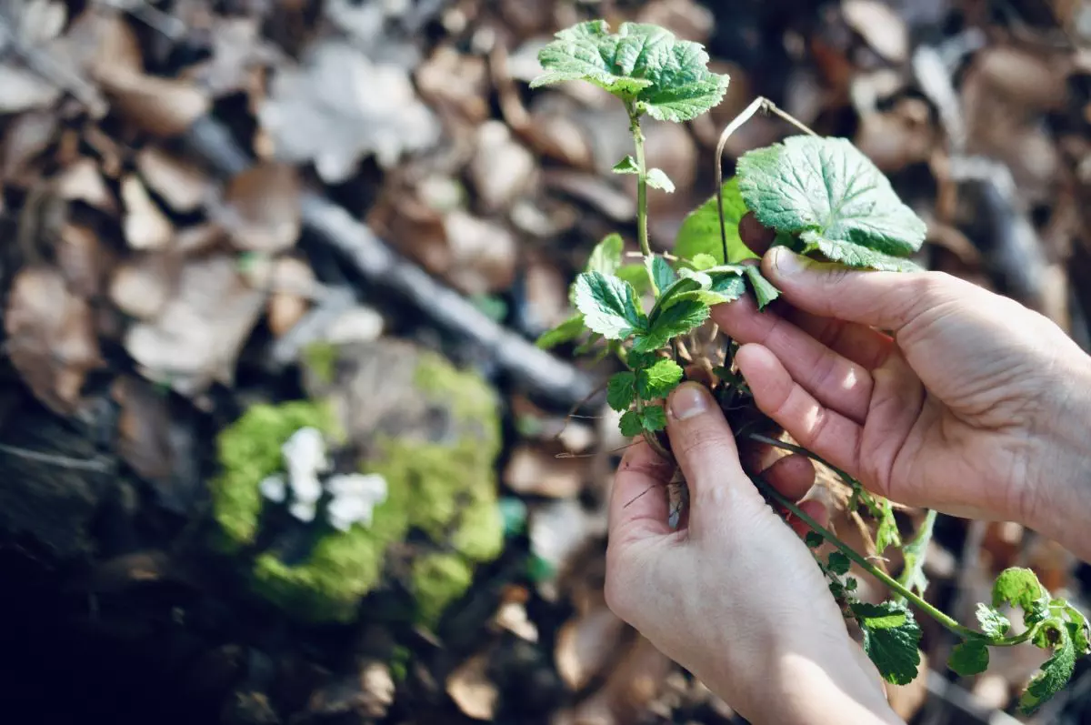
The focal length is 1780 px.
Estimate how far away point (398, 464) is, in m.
0.743
